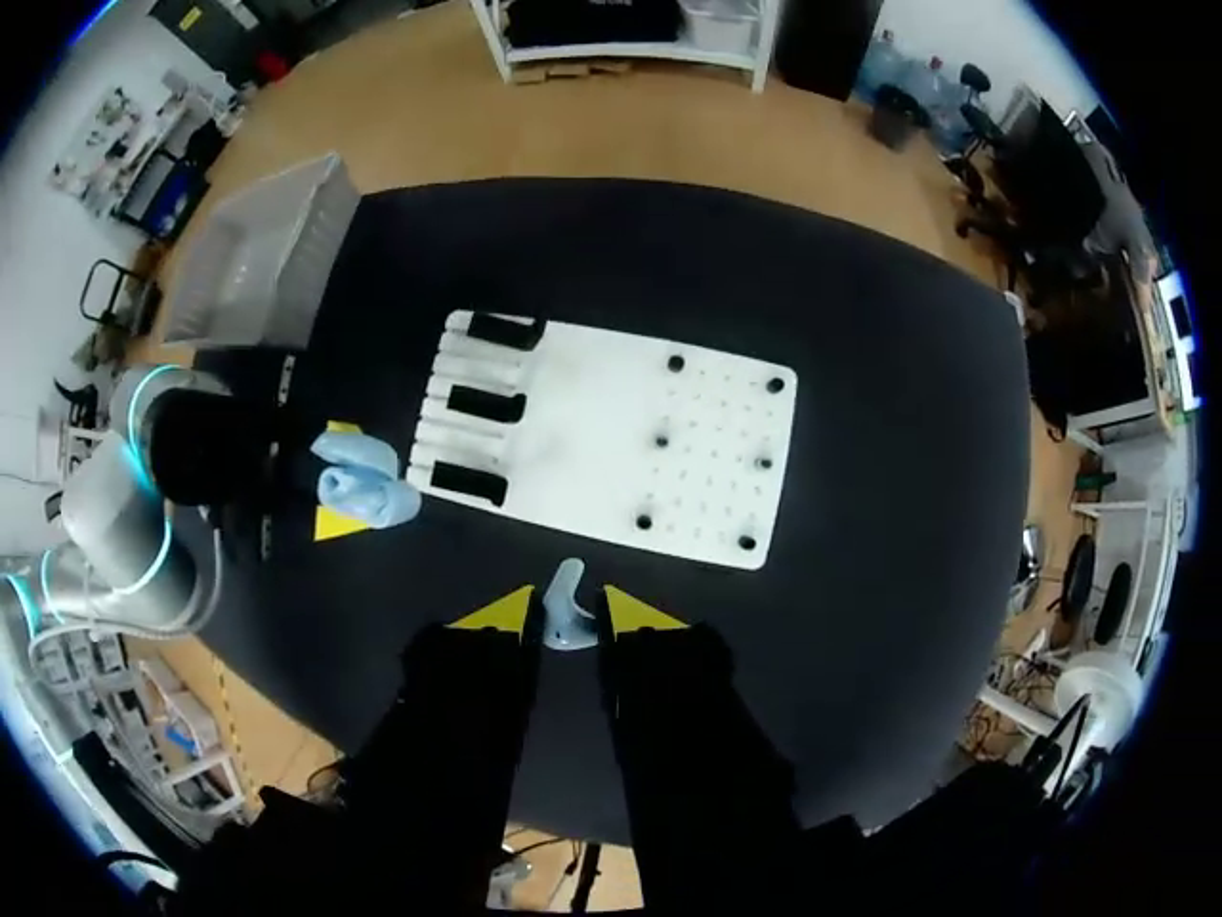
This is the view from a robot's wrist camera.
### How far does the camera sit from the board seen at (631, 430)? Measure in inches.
12 in

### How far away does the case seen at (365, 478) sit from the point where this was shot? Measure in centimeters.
17 cm

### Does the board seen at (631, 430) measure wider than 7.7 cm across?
Yes

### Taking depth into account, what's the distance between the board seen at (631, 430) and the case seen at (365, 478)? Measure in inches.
8 in

